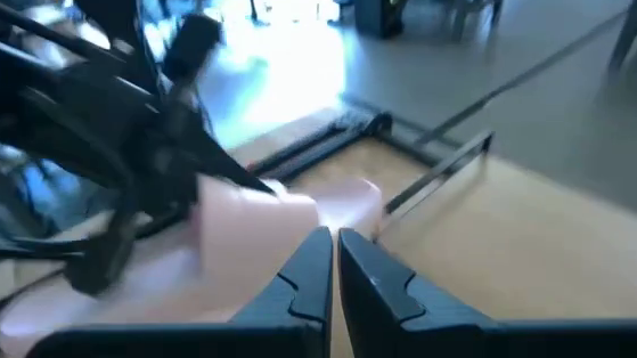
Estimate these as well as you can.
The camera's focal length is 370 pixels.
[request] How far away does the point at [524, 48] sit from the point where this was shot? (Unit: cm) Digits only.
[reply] 311
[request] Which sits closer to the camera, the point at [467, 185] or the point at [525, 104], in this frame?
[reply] point at [467, 185]
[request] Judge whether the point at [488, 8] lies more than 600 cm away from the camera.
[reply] no
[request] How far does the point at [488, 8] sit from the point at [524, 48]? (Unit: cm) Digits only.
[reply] 82
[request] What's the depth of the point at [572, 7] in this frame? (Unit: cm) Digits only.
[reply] 367
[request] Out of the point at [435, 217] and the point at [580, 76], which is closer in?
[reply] point at [435, 217]
